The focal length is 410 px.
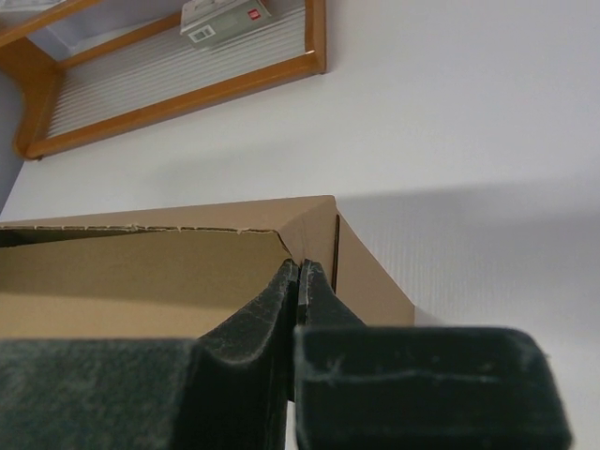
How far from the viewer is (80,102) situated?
652mm

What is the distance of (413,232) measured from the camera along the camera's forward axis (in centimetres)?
34.6

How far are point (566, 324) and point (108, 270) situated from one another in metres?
0.297

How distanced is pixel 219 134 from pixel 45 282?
0.977 ft

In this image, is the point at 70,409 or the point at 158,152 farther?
the point at 158,152

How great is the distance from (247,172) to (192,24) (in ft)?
0.728

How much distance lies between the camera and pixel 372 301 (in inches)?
8.43

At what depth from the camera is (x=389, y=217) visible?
0.361 meters

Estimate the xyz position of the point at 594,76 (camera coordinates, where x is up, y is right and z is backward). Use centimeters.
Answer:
(12.6, 25.0, -32.9)

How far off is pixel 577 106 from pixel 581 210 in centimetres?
9.5

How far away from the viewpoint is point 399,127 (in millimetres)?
391

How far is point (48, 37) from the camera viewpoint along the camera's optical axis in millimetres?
688

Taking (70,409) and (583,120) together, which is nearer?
(70,409)

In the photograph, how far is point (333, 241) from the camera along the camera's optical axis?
0.555 ft

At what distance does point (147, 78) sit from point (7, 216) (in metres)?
0.295

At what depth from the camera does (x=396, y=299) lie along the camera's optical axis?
10.32 inches

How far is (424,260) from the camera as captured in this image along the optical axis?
334mm

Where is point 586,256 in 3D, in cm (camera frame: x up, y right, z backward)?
(-2.3, 20.9, -28.4)

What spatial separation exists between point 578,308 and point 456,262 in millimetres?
89

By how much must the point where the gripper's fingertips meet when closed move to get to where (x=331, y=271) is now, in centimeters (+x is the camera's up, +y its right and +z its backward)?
(-0.1, 1.1, -1.6)

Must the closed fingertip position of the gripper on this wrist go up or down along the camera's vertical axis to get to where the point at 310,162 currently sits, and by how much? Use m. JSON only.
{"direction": "up", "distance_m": 0.082}

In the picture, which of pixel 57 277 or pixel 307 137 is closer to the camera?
pixel 57 277

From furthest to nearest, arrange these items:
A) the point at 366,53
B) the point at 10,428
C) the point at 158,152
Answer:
the point at 158,152 → the point at 366,53 → the point at 10,428

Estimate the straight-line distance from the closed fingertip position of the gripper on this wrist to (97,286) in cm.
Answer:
13.1

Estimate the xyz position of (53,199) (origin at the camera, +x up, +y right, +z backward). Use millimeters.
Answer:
(37, -347, -589)

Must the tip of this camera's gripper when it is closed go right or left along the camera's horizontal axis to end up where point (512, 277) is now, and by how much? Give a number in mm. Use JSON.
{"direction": "right", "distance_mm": 160}

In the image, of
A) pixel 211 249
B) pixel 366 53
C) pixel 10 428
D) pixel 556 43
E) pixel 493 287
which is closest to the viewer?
pixel 10 428
